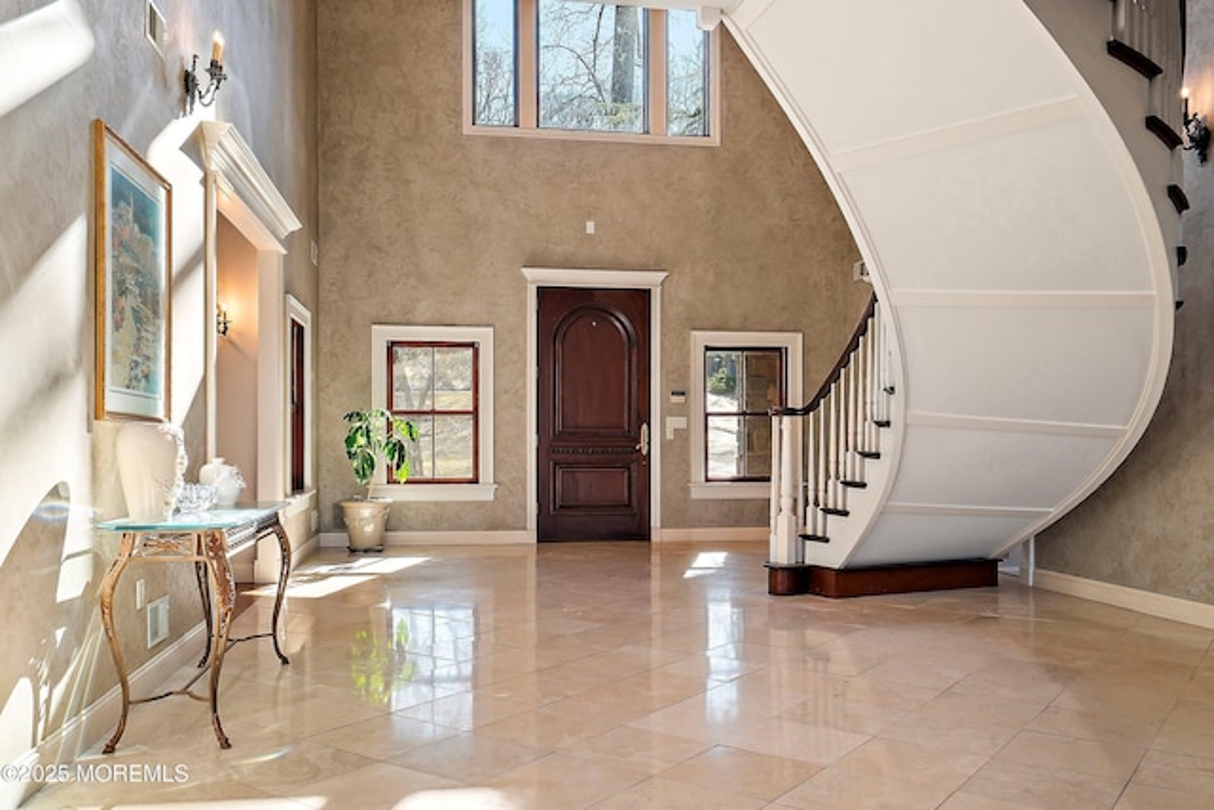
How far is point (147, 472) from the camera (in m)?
3.736
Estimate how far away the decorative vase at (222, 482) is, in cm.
446.5
